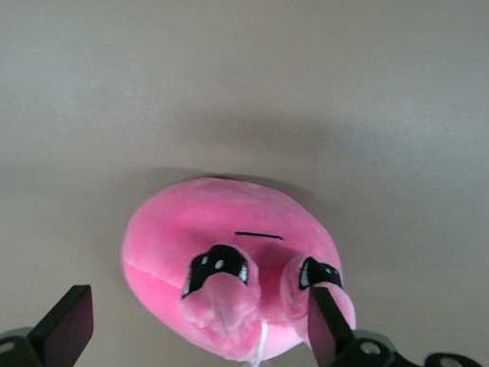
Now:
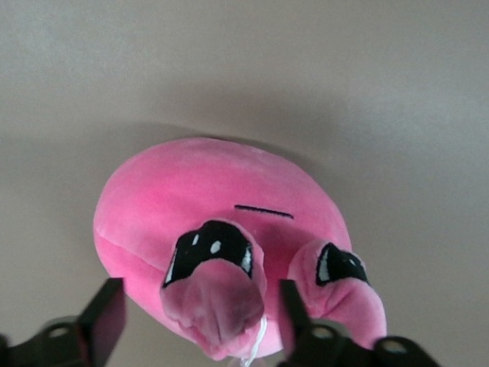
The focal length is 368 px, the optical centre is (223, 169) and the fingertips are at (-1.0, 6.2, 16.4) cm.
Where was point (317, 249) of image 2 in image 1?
[299, 262]
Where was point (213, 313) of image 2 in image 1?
[219, 312]
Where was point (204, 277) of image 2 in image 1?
[211, 287]
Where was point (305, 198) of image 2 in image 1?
[293, 222]
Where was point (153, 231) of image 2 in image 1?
[172, 257]
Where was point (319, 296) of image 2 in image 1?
[301, 298]
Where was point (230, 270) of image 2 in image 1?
[230, 281]
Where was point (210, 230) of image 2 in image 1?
[215, 252]
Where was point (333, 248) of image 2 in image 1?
[312, 260]
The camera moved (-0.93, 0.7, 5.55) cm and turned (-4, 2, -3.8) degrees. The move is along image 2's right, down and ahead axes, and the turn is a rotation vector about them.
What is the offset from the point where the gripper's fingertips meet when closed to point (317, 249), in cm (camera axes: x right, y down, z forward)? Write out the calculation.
In image 1: (299, 262)
Lens distortion: small
Without the rotation = (299, 262) rotated by (4, -2, 3.8) degrees = (279, 239)
Parallax in x = 279 - 317 = -38 px
Pixels from centre = 279 - 223 = 56 px
Depth = (focal length * move right - pixels from centre * move ahead) / parallax = (368 * (-0.93) - 56 * 5.55) / (-38) = (-342.24 - 310.8) / (-38) = -653.04 / (-38) = 17.2 cm
Right of the camera = (x - centre x) * depth / focal length = (317 - 223) * 17.2 / 368 = 4.4 cm
Down from the camera = (y - centre y) * depth / focal length = (249 - 169) * 17.2 / 368 = 3.7 cm
From the fingertips = (right, down, depth) - fingertips = (4.4, 3.7, 17.2) - (-1.0, 6.2, 16.4) = (5.4, -2.5, 0.8) cm
Would closing now pinch that exact spot? no
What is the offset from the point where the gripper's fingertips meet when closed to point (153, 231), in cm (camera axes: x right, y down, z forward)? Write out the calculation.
In image 1: (172, 257)
Lens distortion: small
Without the rotation = (172, 257) rotated by (4, -2, 3.8) degrees = (155, 227)
Parallax in y = 227 - 231 = -4 px, too small to triangulate
Depth by eye ~ 20.5 cm
Right of the camera = (x - centre x) * depth / focal length = (153 - 223) * 20.5 / 368 = -3.9 cm
Down from the camera = (y - centre y) * depth / focal length = (231 - 169) * 20.5 / 368 = 3.5 cm
From the fingertips = (right, down, depth) - fingertips = (-3.9, 3.5, 20.5) - (-1.0, 6.2, 16.4) = (-2.9, -2.7, 4.1) cm
Would closing now pinch that exact spot? no
